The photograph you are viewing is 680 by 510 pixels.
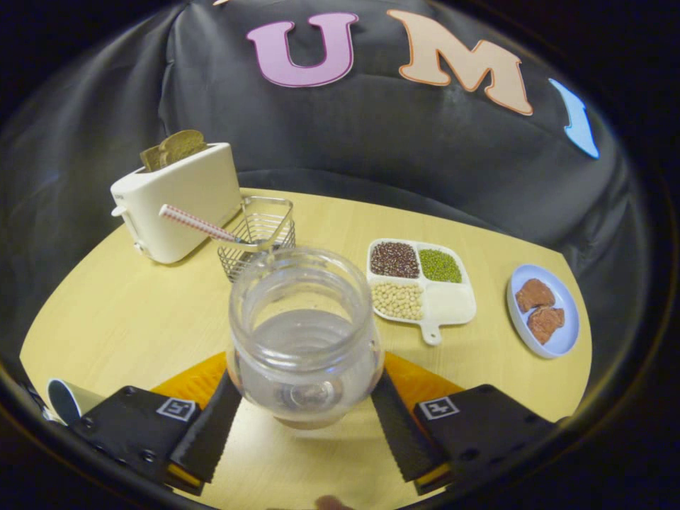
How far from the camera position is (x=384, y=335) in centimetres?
24.4

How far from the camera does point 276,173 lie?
2.203 ft

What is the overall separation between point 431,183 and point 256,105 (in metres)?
0.547

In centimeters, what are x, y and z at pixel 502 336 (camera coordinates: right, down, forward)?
(22.3, 11.8, 23.6)

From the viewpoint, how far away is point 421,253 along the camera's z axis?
32.6cm

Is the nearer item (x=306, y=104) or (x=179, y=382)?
(x=179, y=382)

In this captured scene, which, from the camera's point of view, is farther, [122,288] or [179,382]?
[122,288]

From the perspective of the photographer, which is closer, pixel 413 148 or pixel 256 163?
pixel 413 148

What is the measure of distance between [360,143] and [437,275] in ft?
1.394

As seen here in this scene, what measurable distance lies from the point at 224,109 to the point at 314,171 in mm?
401

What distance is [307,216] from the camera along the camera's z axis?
42.8cm

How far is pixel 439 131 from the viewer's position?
42.5 centimetres

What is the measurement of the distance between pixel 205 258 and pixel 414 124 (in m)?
0.541

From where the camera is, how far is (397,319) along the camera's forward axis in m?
0.246

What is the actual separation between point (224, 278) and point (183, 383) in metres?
0.247

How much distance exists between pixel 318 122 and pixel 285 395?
0.633 metres

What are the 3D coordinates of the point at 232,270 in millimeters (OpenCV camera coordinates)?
(-135, 21, 271)

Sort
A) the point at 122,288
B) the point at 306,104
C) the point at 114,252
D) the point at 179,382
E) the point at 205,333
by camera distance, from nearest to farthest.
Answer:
the point at 179,382, the point at 205,333, the point at 122,288, the point at 114,252, the point at 306,104

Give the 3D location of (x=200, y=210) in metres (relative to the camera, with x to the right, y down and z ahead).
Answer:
(-0.235, -0.090, 0.340)

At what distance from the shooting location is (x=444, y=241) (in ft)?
1.231

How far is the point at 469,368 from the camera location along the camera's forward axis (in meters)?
0.206

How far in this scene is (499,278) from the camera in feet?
1.029

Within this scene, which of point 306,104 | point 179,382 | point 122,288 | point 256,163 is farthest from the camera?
point 256,163
